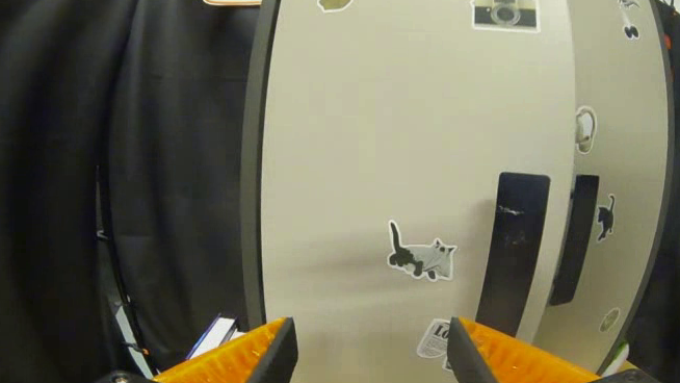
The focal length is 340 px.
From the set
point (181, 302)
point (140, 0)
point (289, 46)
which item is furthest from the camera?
point (181, 302)

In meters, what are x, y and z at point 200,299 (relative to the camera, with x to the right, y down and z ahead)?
(-0.333, 0.287, 0.698)

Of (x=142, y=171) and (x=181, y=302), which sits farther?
(x=181, y=302)

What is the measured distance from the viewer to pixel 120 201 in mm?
591

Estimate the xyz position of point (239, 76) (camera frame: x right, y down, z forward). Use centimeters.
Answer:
(-21.1, -26.3, 62.4)

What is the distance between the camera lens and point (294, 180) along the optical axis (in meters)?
0.26

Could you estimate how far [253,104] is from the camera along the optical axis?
283 millimetres

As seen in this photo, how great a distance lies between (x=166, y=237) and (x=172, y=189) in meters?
0.12

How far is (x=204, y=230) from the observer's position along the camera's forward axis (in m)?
0.68

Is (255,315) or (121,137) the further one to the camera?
(121,137)

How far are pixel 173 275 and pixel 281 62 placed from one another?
0.63m

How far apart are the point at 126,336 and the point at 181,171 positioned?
20.43 inches

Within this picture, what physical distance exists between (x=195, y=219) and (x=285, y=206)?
19.14 inches

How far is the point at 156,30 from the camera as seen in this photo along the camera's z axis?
569 mm

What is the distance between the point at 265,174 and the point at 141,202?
1.621ft

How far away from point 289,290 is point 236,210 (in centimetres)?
44.4

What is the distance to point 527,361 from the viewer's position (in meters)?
0.09

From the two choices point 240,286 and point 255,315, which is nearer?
point 255,315

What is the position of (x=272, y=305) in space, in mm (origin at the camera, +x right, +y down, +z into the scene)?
(-65, 121, 292)

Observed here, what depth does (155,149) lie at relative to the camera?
24.61 inches

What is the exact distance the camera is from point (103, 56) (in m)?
0.48

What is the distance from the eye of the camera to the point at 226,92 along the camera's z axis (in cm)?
63.2

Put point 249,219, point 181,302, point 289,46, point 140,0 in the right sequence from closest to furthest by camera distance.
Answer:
point 289,46 < point 249,219 < point 140,0 < point 181,302
